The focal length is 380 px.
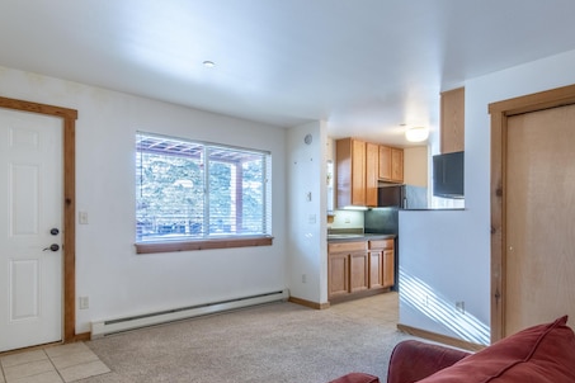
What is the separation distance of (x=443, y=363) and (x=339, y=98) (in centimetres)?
297

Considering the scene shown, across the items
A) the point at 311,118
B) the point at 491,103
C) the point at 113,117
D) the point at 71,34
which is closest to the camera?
the point at 71,34

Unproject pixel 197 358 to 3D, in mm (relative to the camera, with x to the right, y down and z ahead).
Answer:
(-733, 1362, 3005)

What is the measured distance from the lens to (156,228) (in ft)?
13.3

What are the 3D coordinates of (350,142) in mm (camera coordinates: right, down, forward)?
(954, -719, 5757)

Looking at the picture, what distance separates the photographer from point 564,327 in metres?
1.04

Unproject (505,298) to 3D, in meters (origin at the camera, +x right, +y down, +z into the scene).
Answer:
(1.80, 0.89, 3.05)

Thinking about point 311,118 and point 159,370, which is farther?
point 311,118

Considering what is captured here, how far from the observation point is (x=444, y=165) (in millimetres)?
3597

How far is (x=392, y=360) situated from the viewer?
1583 mm

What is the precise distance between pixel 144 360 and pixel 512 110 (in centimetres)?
357

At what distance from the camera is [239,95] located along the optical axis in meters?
3.88

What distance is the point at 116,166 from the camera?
379 centimetres

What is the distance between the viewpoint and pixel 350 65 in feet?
10.2

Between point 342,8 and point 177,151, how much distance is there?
258cm

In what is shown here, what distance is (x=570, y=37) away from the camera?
2.60m

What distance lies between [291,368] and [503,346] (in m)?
2.15

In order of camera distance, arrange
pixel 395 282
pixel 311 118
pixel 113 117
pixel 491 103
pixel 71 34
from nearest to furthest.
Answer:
pixel 71 34 < pixel 491 103 < pixel 113 117 < pixel 311 118 < pixel 395 282

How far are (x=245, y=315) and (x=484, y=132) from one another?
309 centimetres

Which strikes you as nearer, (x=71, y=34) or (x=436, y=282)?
(x=71, y=34)

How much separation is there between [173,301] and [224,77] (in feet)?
7.81

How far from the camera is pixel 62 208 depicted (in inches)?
136
